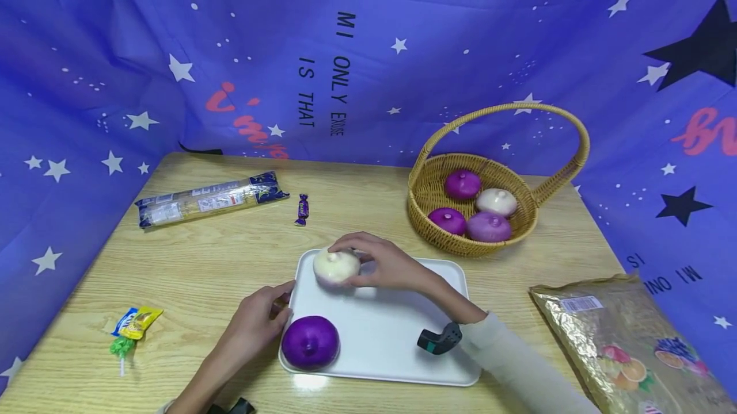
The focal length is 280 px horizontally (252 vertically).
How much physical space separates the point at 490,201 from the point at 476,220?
0.069m

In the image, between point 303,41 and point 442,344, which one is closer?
point 442,344

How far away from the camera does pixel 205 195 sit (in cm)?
56.7

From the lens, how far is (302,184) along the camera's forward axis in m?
0.650

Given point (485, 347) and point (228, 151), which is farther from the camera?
point (228, 151)

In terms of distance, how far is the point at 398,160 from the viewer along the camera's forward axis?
0.680 meters

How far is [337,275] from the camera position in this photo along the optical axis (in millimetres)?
439

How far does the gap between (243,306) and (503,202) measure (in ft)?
1.705

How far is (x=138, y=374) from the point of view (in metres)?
0.402

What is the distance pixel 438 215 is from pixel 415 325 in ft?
0.732

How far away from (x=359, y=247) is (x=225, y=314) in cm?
25.2

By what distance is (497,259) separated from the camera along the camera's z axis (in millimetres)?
560

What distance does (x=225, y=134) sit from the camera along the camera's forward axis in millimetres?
571

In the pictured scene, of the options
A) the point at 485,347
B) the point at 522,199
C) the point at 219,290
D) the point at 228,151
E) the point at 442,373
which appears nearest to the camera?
the point at 485,347

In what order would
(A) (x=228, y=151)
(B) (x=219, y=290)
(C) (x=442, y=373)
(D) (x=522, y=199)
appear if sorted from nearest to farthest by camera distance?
(C) (x=442, y=373) < (B) (x=219, y=290) < (D) (x=522, y=199) < (A) (x=228, y=151)

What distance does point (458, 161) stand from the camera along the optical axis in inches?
25.17

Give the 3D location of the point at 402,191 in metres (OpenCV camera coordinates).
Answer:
(0.107, -0.040, 0.659)

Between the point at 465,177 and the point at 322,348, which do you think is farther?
the point at 465,177

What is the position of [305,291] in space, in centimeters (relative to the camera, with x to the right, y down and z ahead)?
(-8.8, 16.2, 48.8)

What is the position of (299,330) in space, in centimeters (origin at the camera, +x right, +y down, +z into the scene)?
(-7.9, 19.2, 39.6)

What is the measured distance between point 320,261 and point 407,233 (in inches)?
8.56

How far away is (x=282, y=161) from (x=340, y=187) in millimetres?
168

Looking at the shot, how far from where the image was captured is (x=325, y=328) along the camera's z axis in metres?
0.405
